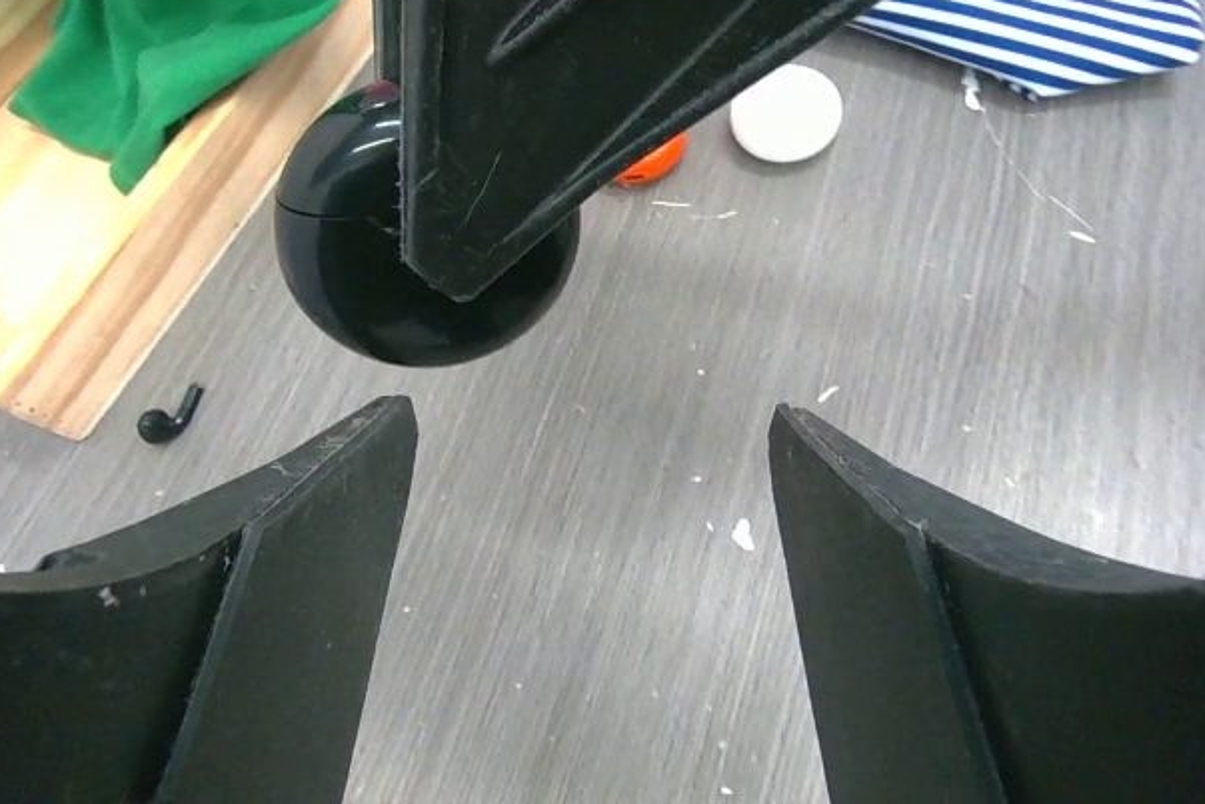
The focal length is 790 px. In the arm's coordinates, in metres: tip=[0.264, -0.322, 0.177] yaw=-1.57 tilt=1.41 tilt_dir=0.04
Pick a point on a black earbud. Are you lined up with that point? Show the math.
Black earbud: at (156, 429)
Going straight down, the gripper lands at: (685, 586)
Offset right in the image ≈ -0.229 m
Offset up in the image ≈ 0.071 m
Image right, in the arm's axes = (cos(yaw), sin(yaw)) = (cos(-1.57), sin(-1.57)) = (0.001, -1.000)
Image up, in the arm's axes = (-sin(yaw), cos(yaw)) = (1.000, 0.001)
Move = offset right · image right + offset up · image up = -0.229 · (0.001, -1.000) + 0.071 · (1.000, 0.001) = (0.071, 0.229) m
Goal = tip + move = (0.264, -0.322) + (0.071, 0.229) = (0.335, -0.093) m
Length of the move = √(0.071² + 0.229²) = 0.240 m
Lined up (within 0.02 m)? 0.240 ≥ 0.02, so no
